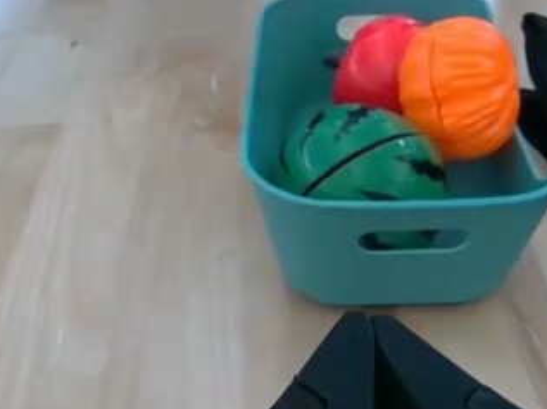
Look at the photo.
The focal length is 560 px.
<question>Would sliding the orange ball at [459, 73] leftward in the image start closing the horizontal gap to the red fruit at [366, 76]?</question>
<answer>Yes</answer>
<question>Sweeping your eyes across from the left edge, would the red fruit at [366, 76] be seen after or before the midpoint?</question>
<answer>After</answer>
